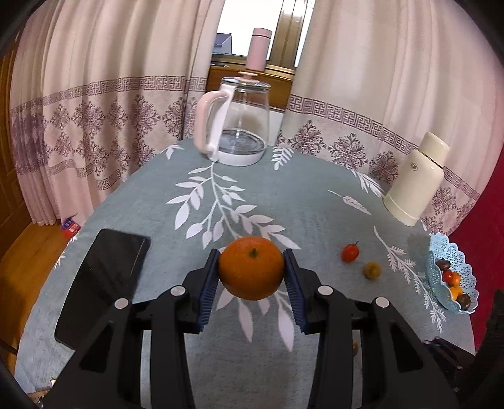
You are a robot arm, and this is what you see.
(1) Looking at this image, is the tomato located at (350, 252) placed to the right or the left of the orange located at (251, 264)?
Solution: right
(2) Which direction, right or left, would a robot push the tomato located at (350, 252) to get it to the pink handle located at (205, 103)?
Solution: left
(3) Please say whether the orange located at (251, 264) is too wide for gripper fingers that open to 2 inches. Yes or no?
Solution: no
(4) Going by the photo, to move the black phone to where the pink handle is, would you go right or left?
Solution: right
